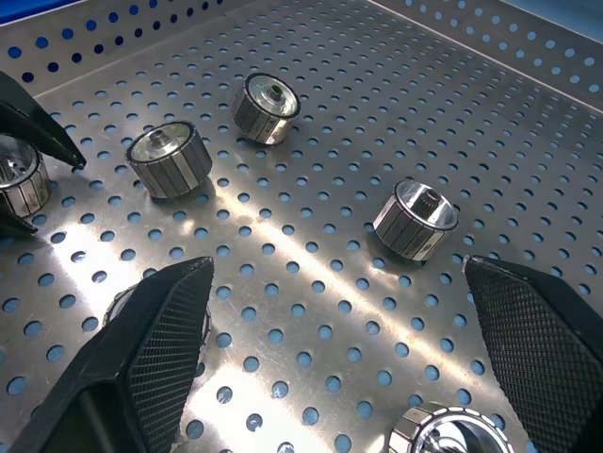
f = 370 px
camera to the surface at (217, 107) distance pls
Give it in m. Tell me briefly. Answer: About 0.25 meters from the camera.
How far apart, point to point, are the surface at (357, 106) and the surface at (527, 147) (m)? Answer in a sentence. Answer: My estimate is 0.13 meters.
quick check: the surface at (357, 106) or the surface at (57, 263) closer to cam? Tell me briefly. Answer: Looks like the surface at (57, 263).
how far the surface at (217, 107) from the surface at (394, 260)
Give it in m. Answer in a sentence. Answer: My estimate is 0.15 meters.
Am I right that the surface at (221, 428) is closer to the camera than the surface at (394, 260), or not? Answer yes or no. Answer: Yes
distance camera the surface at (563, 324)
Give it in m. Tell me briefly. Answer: About 0.07 meters from the camera.
